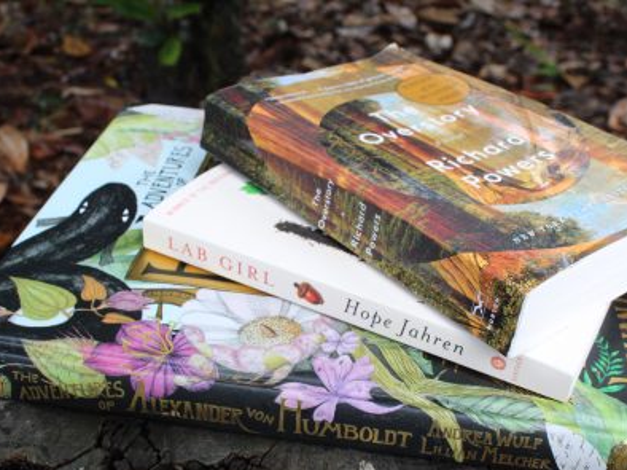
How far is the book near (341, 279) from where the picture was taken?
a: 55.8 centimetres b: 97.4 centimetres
a
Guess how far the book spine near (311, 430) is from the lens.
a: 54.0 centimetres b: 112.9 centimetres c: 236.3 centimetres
a
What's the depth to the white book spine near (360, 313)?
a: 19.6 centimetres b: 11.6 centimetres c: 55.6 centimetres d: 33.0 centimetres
c
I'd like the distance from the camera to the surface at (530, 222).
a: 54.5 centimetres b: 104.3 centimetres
a
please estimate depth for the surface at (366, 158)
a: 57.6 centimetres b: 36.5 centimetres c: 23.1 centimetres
a
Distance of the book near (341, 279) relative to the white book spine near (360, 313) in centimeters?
1.6 centimetres
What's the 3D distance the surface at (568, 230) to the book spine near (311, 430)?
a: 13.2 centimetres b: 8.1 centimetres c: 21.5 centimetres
a
